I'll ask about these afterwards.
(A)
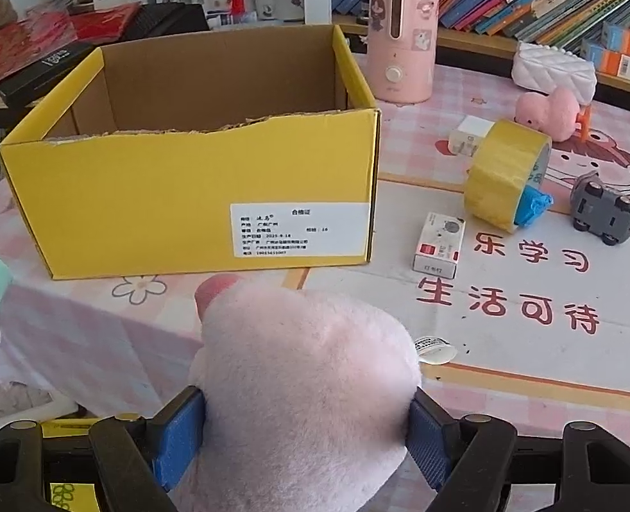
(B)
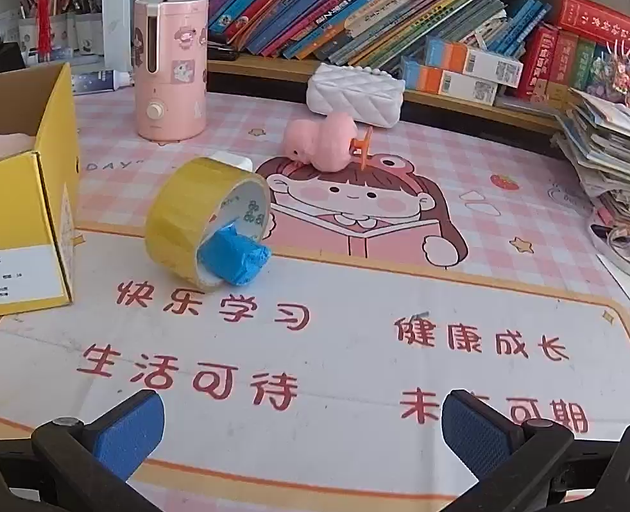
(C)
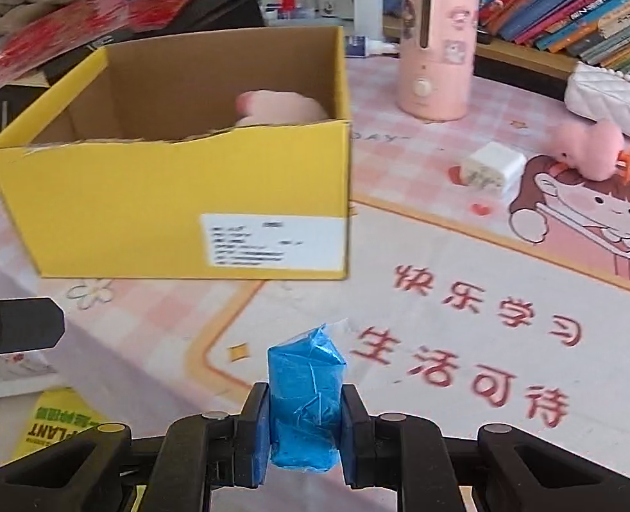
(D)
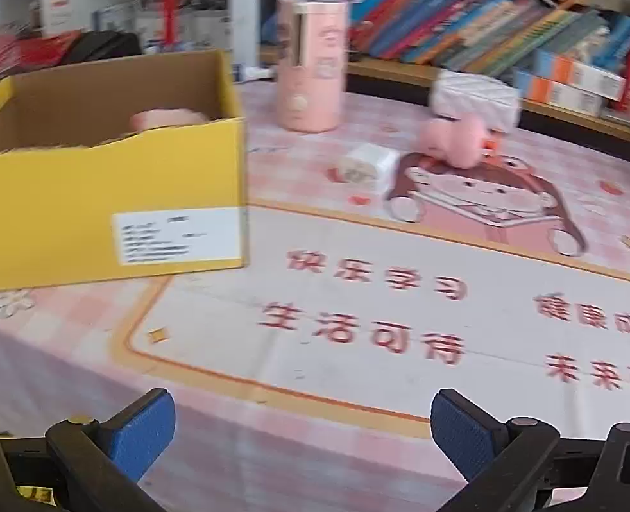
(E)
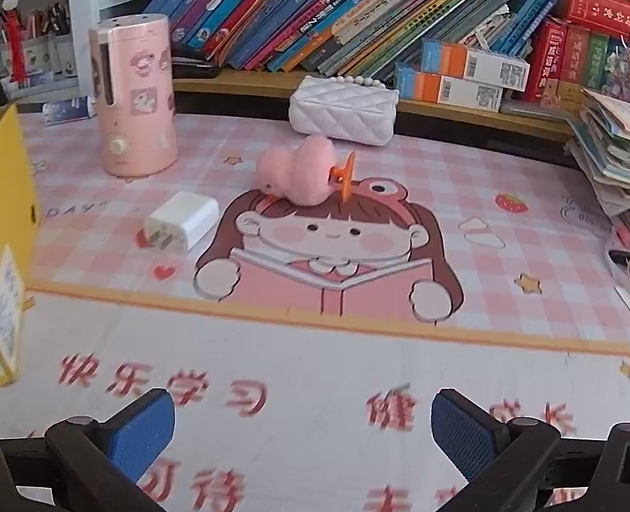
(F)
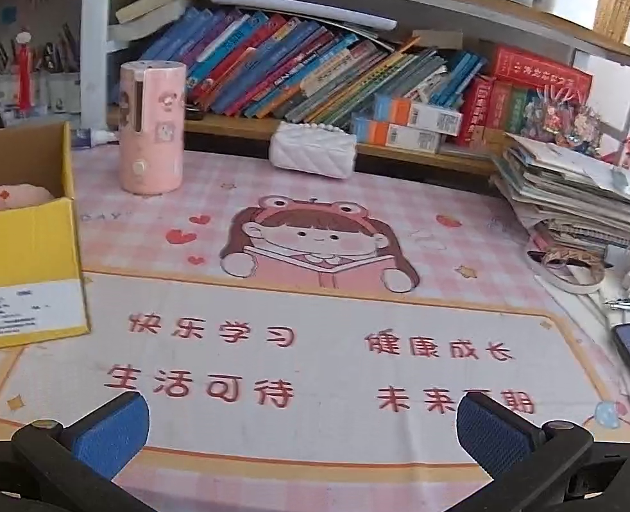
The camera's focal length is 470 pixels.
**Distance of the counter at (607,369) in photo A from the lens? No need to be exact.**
27 cm

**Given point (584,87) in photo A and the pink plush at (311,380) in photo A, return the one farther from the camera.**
Point (584,87) in photo A

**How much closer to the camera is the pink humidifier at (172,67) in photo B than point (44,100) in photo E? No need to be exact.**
24 cm

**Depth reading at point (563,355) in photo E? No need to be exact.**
31 cm

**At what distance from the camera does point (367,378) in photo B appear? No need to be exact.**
29 cm

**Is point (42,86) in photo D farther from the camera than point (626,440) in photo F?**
Yes

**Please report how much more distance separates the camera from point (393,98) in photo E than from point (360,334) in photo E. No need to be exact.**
23 cm

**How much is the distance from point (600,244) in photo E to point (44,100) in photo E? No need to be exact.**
86 cm

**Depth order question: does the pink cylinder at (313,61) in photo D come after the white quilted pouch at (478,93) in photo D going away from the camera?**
No

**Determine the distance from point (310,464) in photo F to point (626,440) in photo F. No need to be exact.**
28 cm

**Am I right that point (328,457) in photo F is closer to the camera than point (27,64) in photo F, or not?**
Yes

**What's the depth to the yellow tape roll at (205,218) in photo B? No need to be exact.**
29 cm

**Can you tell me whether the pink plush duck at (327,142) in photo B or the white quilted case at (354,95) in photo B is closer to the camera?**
The pink plush duck

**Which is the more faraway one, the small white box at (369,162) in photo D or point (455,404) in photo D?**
The small white box at (369,162) in photo D

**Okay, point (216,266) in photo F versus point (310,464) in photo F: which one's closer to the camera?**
Point (310,464) in photo F

